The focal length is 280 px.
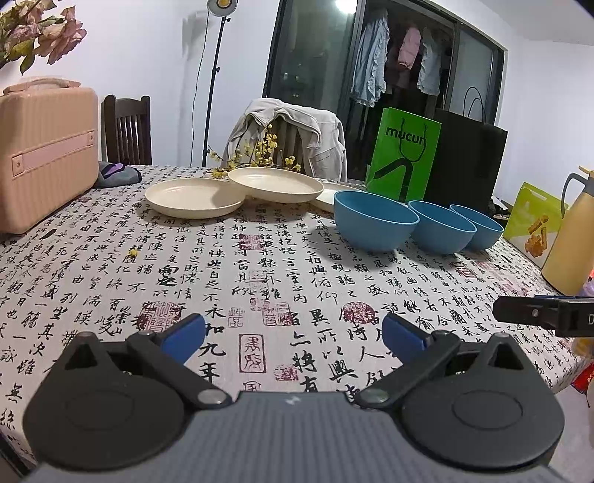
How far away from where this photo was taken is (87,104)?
40.3 centimetres

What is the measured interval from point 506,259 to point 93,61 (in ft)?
4.395

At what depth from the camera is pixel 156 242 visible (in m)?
0.375

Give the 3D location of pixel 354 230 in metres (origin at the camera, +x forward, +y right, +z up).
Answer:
(0.418, 0.092, 0.025)

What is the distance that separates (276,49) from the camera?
174.1 centimetres

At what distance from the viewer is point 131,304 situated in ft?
0.830

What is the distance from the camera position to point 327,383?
0.713 ft

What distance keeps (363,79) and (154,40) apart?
2153mm

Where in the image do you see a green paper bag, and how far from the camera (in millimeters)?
(405, 160), 753 millimeters

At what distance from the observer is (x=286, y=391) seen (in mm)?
205

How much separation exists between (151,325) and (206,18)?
201.7 cm

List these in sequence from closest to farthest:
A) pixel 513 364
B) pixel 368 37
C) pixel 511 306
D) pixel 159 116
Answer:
pixel 513 364 < pixel 511 306 < pixel 159 116 < pixel 368 37

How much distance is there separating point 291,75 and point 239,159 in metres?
1.569

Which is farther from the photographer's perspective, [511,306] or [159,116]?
[159,116]

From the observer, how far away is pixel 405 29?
2.134 m

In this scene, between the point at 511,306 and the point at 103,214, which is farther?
the point at 103,214

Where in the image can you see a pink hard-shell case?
(45, 156)

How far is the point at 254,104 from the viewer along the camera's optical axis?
4.202 ft

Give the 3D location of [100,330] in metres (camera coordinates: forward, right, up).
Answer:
(0.212, -0.188, -0.081)
